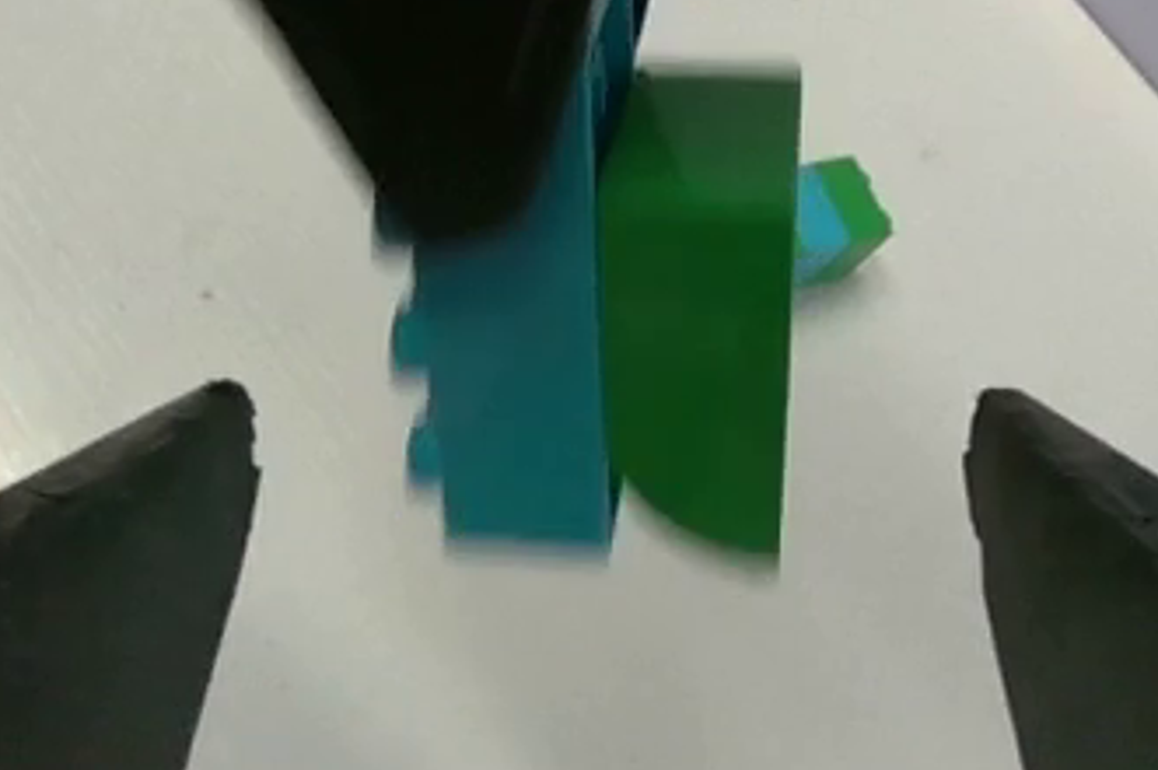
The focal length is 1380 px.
the green lego at x=701, y=173 distance to camera: 13.4 centimeters
the green lego at x=701, y=173 width, estimated: 1.8 centimeters
object length the green lego at x=701, y=173: 4.9 centimeters
